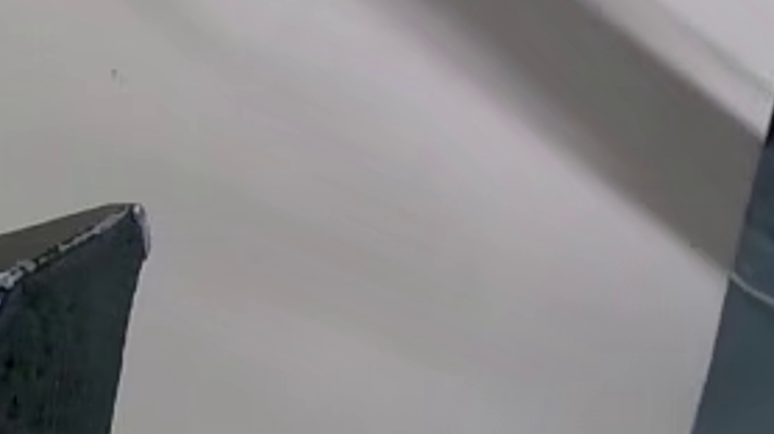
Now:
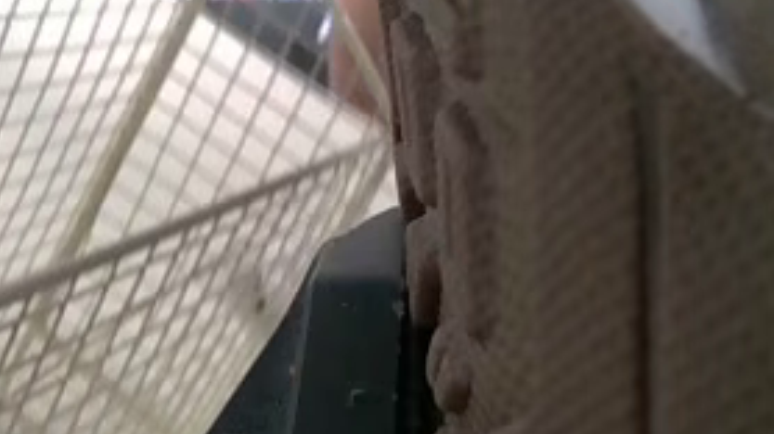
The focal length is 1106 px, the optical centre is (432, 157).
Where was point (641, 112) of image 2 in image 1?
moved
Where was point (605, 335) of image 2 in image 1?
moved
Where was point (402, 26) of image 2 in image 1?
moved
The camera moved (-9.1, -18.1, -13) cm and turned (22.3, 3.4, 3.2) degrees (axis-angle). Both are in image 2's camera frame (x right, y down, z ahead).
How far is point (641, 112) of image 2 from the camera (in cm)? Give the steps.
Match in image 1: it moved, so can't triangulate
Estimated depth ≈ 5.8 cm
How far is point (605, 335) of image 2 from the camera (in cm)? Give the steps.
Match in image 1: it moved, so can't triangulate
Estimated depth ≈ 5.9 cm
